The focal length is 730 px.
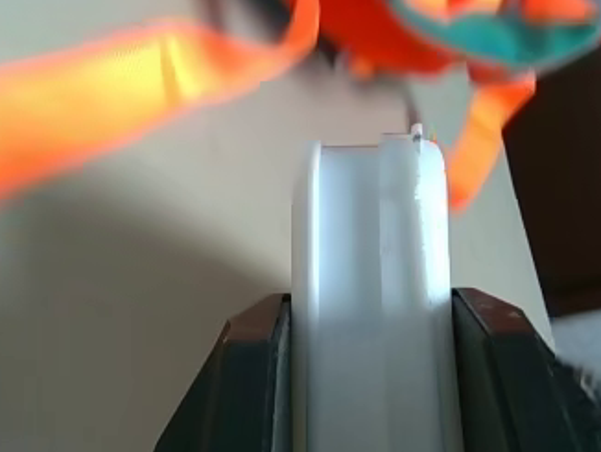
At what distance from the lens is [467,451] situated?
3.98 inches

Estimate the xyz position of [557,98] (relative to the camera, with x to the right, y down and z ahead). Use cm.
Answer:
(82.4, -40.5, 235.8)

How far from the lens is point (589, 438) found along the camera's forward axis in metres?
0.080

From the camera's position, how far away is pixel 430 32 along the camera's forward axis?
0.302 m

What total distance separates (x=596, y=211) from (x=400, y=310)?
7.852 feet

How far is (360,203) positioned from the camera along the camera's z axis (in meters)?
0.117

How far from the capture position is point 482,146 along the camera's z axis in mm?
472

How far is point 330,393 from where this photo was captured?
10.7cm

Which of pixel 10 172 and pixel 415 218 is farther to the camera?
pixel 10 172

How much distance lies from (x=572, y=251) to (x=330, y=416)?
2.416 metres

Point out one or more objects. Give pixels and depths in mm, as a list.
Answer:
- case [365,397]: 107 mm

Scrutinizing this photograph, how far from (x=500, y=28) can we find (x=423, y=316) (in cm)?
23.4

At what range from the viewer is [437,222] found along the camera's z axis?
117 mm

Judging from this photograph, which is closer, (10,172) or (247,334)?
(247,334)

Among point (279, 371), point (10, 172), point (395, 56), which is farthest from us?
point (395, 56)

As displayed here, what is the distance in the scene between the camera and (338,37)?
1.168 feet

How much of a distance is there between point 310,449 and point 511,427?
3.3 centimetres

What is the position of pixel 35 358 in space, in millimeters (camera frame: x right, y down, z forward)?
(-61, 31, 169)
